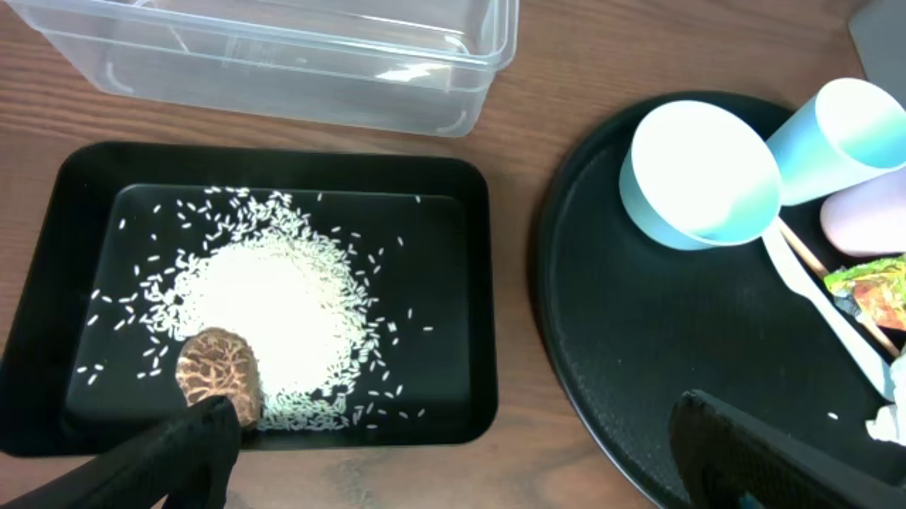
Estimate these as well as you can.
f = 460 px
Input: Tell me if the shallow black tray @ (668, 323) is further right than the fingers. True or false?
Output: true
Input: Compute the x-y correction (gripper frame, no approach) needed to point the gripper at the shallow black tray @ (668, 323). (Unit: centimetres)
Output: right by 15.8 centimetres, down by 12.4 centimetres
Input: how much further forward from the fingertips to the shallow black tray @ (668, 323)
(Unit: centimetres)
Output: 21.4 centimetres
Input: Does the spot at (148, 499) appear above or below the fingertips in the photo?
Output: below
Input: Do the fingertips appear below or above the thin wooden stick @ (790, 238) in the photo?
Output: below
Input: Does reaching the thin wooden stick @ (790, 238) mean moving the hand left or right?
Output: right
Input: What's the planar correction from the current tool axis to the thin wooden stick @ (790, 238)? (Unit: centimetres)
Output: right by 27.5 centimetres, down by 8.0 centimetres
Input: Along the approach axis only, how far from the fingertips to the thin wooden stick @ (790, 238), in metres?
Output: 0.273 metres
